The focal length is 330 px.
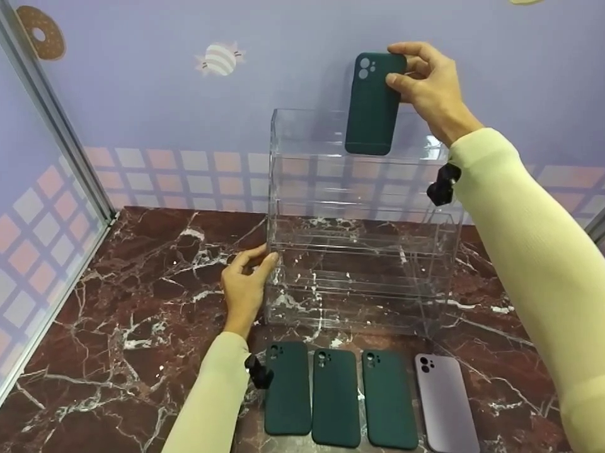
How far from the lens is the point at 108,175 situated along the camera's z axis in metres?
0.79

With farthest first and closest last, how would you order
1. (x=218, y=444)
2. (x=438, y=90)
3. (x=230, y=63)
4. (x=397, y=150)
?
(x=397, y=150) > (x=230, y=63) > (x=438, y=90) > (x=218, y=444)

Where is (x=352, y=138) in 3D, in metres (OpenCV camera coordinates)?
(0.080, -0.143, 0.549)

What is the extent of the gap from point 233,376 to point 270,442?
146 millimetres

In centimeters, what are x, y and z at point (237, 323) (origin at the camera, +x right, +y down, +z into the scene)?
(-9.9, 14.9, 49.5)

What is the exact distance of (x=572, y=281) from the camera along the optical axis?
30.6 centimetres

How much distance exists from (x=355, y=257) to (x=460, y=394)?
321 mm

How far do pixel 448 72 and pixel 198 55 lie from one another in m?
0.42

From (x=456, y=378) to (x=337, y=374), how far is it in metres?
0.20

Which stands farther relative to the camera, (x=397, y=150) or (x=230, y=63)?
(x=397, y=150)

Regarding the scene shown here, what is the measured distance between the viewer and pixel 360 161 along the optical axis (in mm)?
737

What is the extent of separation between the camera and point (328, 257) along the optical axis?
0.76 meters

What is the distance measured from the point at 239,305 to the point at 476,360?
0.43m

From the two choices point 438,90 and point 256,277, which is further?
point 256,277

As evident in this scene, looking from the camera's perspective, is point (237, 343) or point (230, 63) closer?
point (237, 343)

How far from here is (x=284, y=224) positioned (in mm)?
832

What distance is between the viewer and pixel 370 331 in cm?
63.6

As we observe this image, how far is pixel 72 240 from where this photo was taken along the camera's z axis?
0.75 m

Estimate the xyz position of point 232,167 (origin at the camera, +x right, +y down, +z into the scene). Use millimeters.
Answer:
(-162, -137, 757)

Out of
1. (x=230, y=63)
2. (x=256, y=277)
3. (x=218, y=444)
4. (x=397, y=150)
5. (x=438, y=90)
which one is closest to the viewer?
(x=218, y=444)

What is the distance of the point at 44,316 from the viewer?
0.67 metres

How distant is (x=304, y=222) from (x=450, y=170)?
443mm

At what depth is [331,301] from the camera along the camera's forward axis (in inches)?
26.73
